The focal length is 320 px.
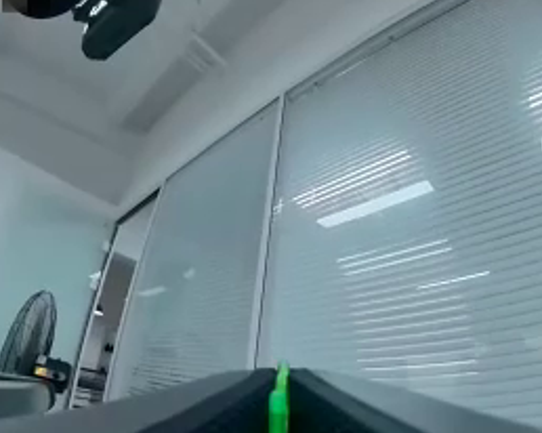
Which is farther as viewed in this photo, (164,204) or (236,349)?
(164,204)

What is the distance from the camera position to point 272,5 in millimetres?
2052

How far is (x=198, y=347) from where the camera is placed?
1.05 meters

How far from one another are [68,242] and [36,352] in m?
1.26

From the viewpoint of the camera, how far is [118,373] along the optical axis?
1.41 m

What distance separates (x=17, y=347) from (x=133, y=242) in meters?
1.25

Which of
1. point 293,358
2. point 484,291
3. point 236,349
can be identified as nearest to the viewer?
point 484,291

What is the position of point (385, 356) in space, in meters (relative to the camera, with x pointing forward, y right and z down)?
(0.625, 0.245, 0.300)

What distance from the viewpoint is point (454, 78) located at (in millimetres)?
789

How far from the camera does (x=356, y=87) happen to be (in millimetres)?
1091

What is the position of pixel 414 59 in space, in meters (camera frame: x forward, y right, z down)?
(0.935, 0.474, -0.520)

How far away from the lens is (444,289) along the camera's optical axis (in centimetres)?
60.0

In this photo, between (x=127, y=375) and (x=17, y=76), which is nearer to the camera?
(x=127, y=375)

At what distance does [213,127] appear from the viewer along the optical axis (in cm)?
180.7

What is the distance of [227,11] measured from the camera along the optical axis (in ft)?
6.83

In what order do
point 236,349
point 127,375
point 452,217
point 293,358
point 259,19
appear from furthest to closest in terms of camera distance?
point 259,19 > point 127,375 > point 236,349 > point 293,358 > point 452,217

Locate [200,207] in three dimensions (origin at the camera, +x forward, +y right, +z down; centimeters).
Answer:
(148.9, -33.5, -4.5)

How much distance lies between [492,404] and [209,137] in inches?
67.75

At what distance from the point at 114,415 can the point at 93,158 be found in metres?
3.11

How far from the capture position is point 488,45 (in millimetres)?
742

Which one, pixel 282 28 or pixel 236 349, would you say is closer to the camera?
pixel 236 349

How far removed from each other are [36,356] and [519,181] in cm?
184.6

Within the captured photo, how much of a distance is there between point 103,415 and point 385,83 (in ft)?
3.71
